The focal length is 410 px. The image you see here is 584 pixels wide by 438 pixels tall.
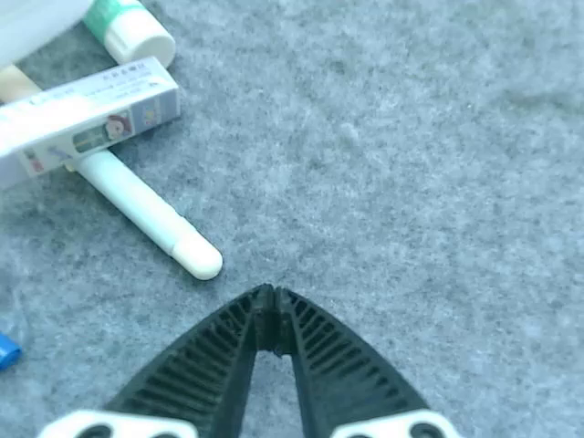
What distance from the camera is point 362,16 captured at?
0.151 meters

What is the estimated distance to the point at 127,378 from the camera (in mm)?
130

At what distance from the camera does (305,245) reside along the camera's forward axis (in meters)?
0.138

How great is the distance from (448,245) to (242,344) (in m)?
0.078

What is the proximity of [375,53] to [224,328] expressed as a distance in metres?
0.109

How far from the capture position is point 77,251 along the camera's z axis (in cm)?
13.7

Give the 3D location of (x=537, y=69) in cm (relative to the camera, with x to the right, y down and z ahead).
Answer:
(8.5, -5.5, 15.0)

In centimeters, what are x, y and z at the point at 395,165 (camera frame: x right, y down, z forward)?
(3.2, -1.9, 14.4)

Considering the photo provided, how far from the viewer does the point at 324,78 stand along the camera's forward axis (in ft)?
0.483

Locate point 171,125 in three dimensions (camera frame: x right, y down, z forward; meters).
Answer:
(-0.046, -0.033, 0.143)

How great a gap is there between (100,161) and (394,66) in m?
0.105

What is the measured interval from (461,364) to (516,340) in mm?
20

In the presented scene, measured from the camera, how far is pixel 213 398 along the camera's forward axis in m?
0.085

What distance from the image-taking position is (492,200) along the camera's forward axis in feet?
0.470

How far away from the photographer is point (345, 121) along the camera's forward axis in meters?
0.145

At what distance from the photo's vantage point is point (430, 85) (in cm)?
14.8

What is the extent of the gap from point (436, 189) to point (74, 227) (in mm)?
124

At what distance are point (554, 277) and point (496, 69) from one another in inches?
3.00
